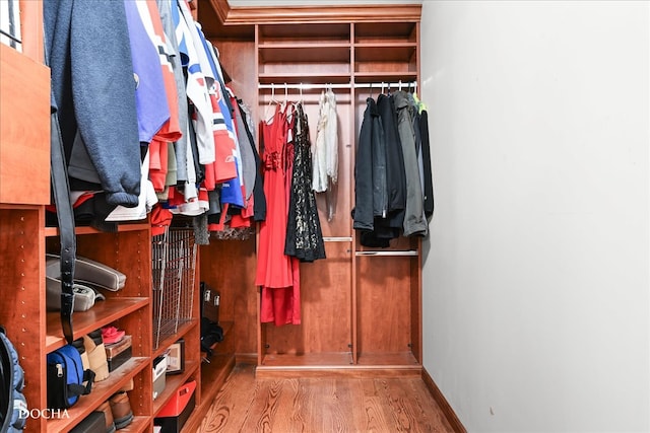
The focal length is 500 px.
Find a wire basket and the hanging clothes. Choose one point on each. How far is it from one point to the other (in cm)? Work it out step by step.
Wire basket: at (173, 281), depth ≈ 252.2 cm
Hanging clothes: at (275, 230), depth ≈ 318.0 cm
Gap across the image ≈ 51.4 cm
Depth gap = 318.0 - 252.2 = 65.8 cm
Distance = sqrt(gap across the image^2 + depth gap^2) = sqrt(51.4^2 + 65.8^2) = 83.5 cm
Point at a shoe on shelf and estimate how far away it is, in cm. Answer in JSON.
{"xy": [96, 357], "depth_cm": 188.1}
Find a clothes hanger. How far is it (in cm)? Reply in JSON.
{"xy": [270, 104], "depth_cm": 346.1}
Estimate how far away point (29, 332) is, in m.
1.518
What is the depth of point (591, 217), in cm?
152.5
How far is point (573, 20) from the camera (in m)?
1.589
